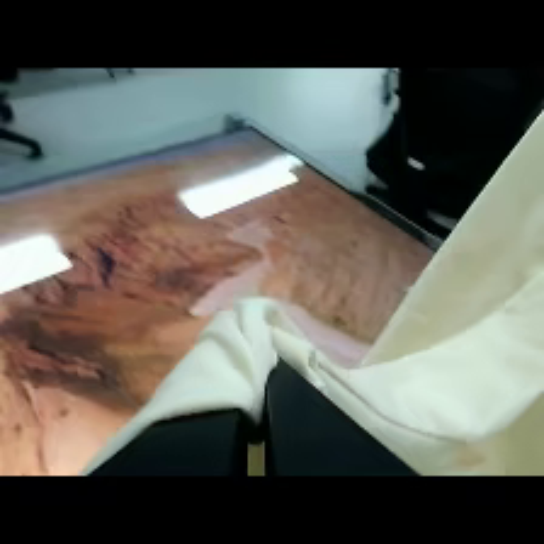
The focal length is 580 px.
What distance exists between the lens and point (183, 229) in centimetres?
108.1

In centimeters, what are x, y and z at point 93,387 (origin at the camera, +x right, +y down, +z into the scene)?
(-21.8, 14.5, 79.3)

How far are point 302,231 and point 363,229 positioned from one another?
0.139m

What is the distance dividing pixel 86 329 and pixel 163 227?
28.2 centimetres

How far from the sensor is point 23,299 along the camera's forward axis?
0.881 m

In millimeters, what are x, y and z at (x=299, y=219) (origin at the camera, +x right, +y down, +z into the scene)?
(94, -124, 1182)

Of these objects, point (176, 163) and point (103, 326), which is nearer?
point (103, 326)

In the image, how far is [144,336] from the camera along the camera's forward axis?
34.48 inches

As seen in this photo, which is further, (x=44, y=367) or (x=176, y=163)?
(x=176, y=163)

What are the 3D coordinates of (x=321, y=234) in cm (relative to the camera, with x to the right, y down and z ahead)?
(13.6, -9.3, 116.2)

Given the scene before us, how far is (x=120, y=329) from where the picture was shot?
87.5cm

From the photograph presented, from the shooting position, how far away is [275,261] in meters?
1.071

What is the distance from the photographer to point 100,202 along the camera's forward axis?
108.0 centimetres

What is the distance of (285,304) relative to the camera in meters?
0.994

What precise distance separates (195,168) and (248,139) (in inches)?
7.74

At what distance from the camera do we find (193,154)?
4.142 ft

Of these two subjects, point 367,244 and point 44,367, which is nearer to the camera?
point 44,367

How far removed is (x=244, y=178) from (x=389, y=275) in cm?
37.0

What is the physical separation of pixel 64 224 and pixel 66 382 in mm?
337

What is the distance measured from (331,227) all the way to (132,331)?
0.497 meters

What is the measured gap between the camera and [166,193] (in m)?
1.143
